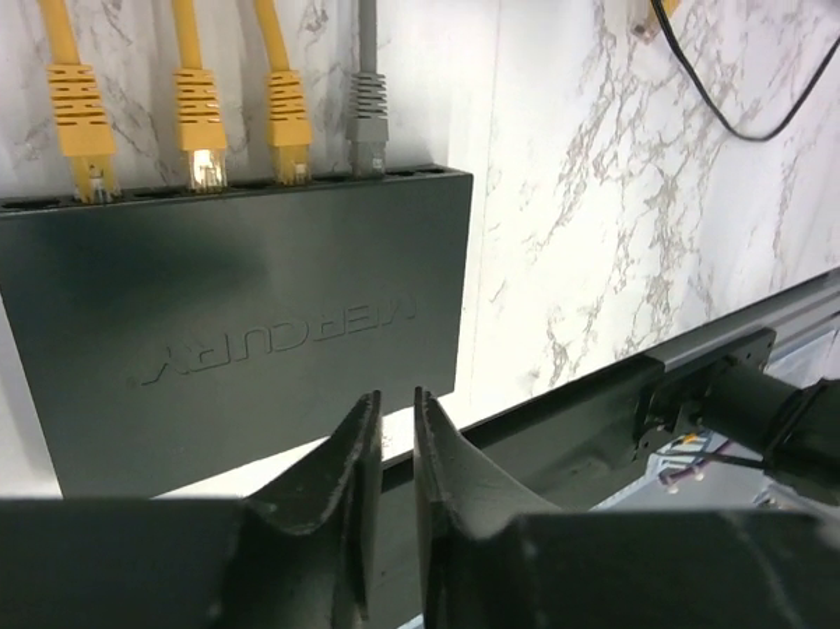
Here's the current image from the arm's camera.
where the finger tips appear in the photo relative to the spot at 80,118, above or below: below
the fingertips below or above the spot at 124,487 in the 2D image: above
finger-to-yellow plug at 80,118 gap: 4.4 in
